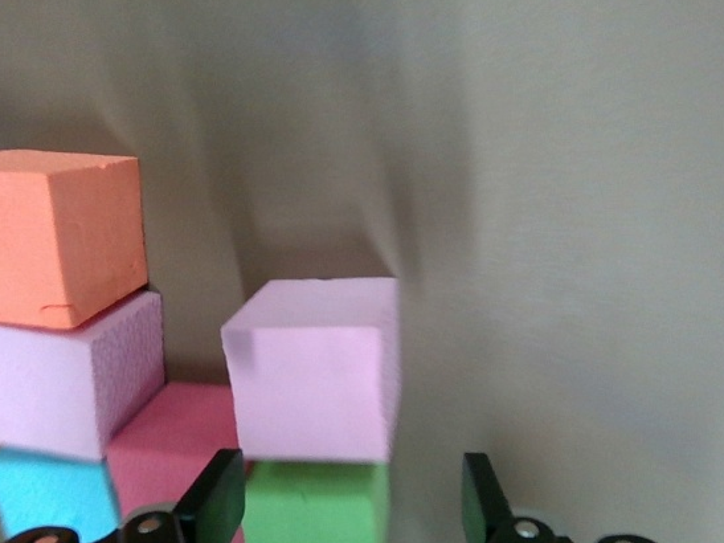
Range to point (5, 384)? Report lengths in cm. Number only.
22.0
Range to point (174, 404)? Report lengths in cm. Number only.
25.5
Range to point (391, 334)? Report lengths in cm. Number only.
21.3
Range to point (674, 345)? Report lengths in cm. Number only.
23.1
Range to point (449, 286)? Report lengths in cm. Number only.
23.9
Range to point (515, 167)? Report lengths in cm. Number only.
21.9
